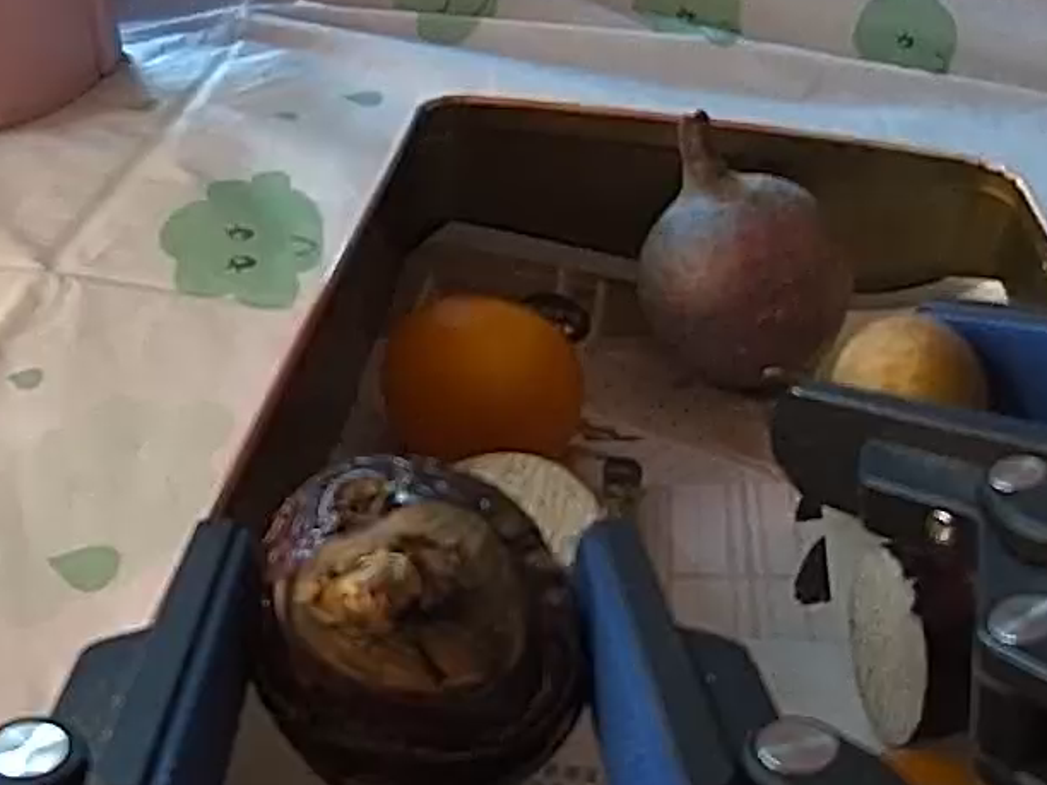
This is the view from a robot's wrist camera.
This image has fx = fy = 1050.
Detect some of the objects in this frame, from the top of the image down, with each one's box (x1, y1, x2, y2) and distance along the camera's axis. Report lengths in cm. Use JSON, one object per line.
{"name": "purple round fruit", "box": [638, 113, 852, 390], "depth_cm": 20.4}
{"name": "orange fruit", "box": [382, 294, 583, 462], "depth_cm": 18.8}
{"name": "yellow fruit", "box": [830, 311, 989, 410], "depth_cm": 13.8}

